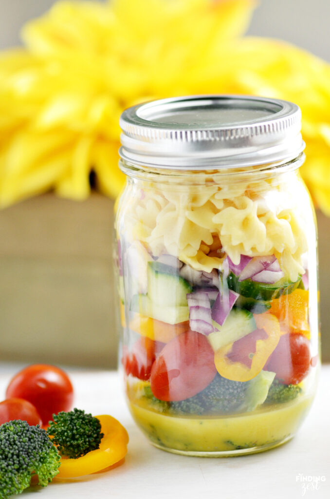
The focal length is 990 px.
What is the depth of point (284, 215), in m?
0.39
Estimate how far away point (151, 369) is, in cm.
39.8
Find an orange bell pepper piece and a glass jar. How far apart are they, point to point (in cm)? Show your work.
Orange bell pepper piece: at (100, 454), depth ≈ 39.3 cm
Glass jar: at (215, 273), depth ≈ 37.5 cm
Offset across the image ≈ 8.5 cm
Depth offset = 39.3 - 37.5 = 1.8 cm
Total distance = √(offset across the image² + depth offset²) = √(8.5² + 1.8²) = 8.7 cm
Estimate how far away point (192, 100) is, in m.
0.43
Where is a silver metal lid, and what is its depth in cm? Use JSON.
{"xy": [210, 132], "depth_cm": 36.6}
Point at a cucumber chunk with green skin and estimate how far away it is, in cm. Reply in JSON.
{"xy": [262, 288], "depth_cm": 37.9}
